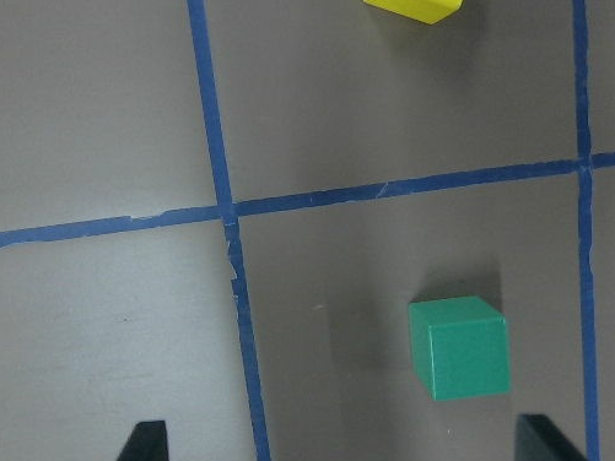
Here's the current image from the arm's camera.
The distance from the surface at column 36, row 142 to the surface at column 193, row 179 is 10.2 centimetres.
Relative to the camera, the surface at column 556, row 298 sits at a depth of 40.6 centimetres.
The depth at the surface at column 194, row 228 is 37.6 centimetres.
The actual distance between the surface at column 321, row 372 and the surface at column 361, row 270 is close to 7.8 centimetres.
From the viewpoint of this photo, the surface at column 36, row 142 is 35.8 centimetres away.
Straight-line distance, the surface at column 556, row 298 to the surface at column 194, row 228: 25.8 centimetres.
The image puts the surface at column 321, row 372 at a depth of 40.1 centimetres.
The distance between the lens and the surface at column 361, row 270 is 39.1 centimetres.
